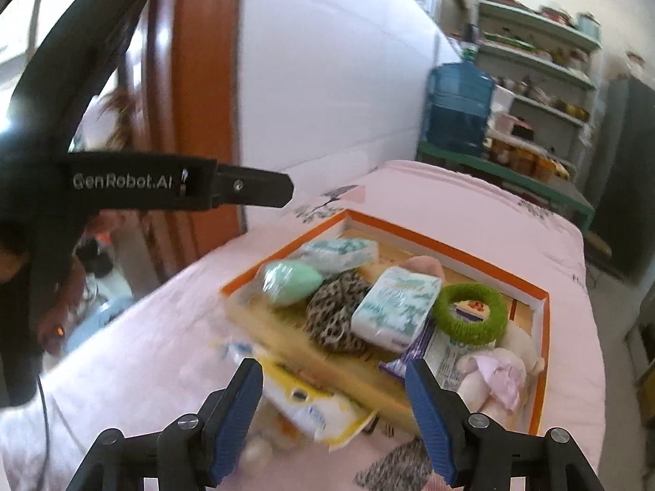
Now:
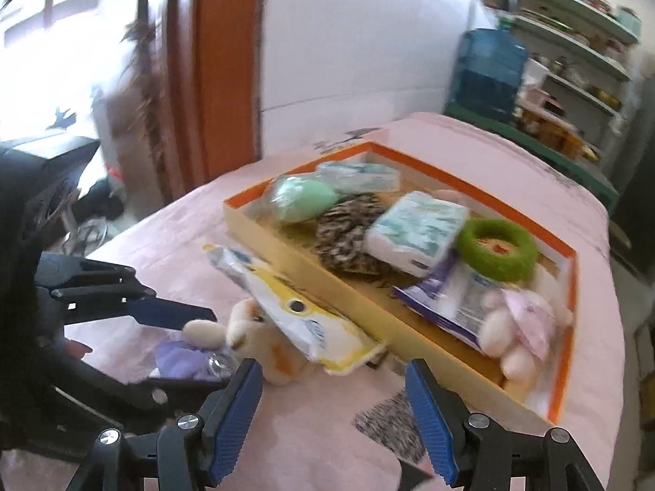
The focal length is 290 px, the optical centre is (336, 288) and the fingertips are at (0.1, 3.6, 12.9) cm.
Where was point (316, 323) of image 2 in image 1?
[316, 407]
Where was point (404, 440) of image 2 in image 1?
[398, 489]
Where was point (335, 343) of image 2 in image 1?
[333, 421]
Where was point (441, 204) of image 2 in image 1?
[417, 279]
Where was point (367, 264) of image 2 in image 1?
[354, 342]
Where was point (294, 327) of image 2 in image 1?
[298, 416]
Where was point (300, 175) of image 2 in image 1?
[287, 259]
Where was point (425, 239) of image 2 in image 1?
[404, 320]
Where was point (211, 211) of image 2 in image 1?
[207, 294]
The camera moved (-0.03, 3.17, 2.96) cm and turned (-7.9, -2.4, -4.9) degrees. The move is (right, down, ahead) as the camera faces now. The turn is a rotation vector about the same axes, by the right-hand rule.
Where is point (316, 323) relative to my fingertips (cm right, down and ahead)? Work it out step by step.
Same point in image 1: (316, 407)
Lens distortion: too large to triangulate
Depth ≈ 13.9 cm
Right of the camera = (x - centre x) × depth / focal length = (316 - 336) × 13.9 / 290 = -1.0 cm
Down from the camera = (y - centre y) × depth / focal length = (323 - 288) × 13.9 / 290 = 1.7 cm
From the fingertips = (right, down, depth) - fingertips = (-1.0, 1.7, 13.9) - (0.1, 3.6, 12.9) = (-1.1, -1.9, 1.0) cm
Between the fingers? maybe
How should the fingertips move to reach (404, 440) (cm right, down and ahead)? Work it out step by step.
Same point in image 1: (398, 489)
Lens distortion: too large to triangulate
Depth ≈ 15.1 cm
Right of the camera ≈ 4.0 cm
Down from the camera ≈ 8.9 cm
From the fingertips = (right, down, depth) - fingertips = (4.0, 8.9, 15.1) - (0.1, 3.6, 12.9) = (3.9, 5.3, 2.2) cm
Between the fingers? no
